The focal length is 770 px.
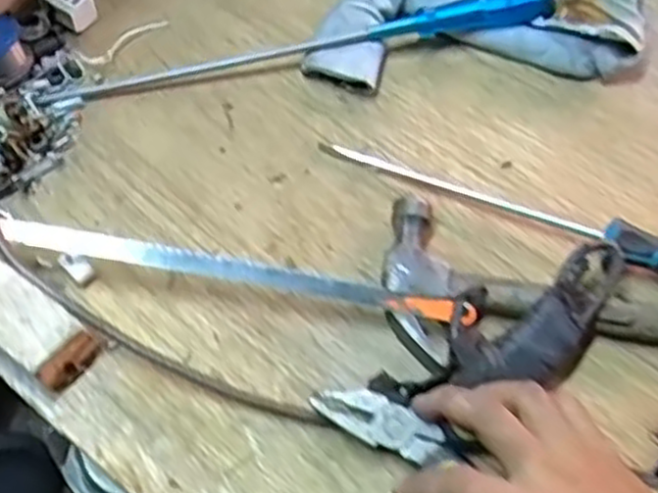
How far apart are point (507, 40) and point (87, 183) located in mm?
330

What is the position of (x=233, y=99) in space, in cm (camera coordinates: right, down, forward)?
(-7.2, -11.1, 56.6)

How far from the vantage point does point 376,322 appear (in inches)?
19.21

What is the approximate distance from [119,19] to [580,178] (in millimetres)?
373

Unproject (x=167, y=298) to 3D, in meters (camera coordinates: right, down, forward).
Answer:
(-0.104, 0.032, 0.492)

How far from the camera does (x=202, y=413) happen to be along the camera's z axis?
18.16 inches

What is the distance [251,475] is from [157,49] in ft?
1.066

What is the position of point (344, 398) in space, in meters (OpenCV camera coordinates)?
(0.008, 0.084, 0.441)

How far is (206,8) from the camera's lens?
605mm

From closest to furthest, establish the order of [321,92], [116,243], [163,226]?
1. [116,243]
2. [163,226]
3. [321,92]

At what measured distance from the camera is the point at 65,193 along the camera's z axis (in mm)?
521

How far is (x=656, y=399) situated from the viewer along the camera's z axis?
1.573 ft

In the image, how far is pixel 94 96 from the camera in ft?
1.823

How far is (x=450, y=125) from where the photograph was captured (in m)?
0.564

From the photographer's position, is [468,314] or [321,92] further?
[321,92]

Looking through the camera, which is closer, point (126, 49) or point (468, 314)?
point (468, 314)

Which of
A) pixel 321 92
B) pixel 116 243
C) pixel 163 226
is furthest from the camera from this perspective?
pixel 321 92

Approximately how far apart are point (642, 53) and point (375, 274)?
0.264 meters

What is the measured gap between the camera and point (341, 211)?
52.5 centimetres

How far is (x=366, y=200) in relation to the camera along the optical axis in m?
0.532

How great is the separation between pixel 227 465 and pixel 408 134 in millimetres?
261

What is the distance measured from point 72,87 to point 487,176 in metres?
0.312

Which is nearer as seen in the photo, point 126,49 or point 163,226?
point 163,226
